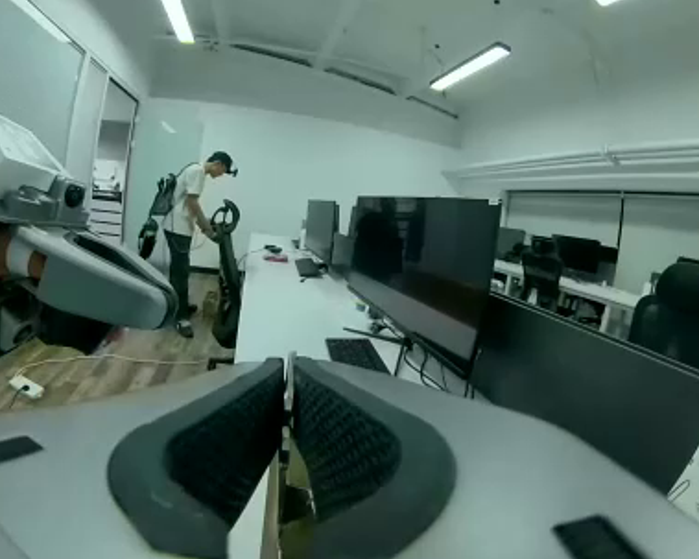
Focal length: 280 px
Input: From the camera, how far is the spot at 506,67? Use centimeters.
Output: Depth: 299 centimeters.
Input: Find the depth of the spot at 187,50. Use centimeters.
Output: Approximately 270 centimeters.
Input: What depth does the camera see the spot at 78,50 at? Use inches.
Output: Around 45 inches.
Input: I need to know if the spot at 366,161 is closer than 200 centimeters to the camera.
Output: no
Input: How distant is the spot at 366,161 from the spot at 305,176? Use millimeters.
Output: Just about 1004 millimeters.
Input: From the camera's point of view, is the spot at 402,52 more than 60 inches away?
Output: yes
